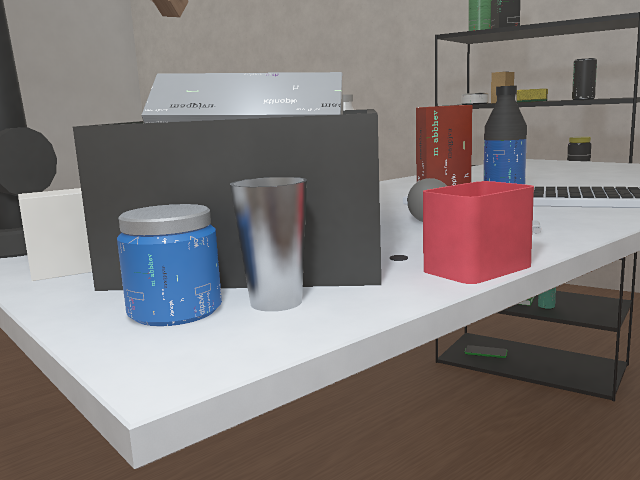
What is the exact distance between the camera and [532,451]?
1580 mm

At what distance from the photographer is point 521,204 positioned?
0.610 meters

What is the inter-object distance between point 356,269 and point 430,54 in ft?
9.052

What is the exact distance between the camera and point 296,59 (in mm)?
3582

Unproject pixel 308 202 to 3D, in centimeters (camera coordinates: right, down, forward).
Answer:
(-1.1, -3.7, 58.5)

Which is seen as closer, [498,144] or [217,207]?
[217,207]

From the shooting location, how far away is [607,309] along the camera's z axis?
1.926m

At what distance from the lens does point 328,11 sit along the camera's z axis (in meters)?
3.393

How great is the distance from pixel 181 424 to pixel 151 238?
0.576 feet

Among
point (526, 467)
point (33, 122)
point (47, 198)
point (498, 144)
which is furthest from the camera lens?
point (33, 122)

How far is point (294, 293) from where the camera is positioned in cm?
53.9

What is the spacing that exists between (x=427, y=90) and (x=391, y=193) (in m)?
2.129

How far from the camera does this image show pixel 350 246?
59.1 centimetres

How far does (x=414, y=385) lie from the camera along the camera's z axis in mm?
1976

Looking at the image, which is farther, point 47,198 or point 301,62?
point 301,62

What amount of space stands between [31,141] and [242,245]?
0.435m

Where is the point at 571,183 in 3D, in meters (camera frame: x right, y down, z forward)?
(0.517, -0.116, 1.219)

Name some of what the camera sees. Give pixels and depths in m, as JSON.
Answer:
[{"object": "cup", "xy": [272, 239], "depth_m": 0.515}, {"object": "box", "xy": [55, 233], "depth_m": 0.673}]
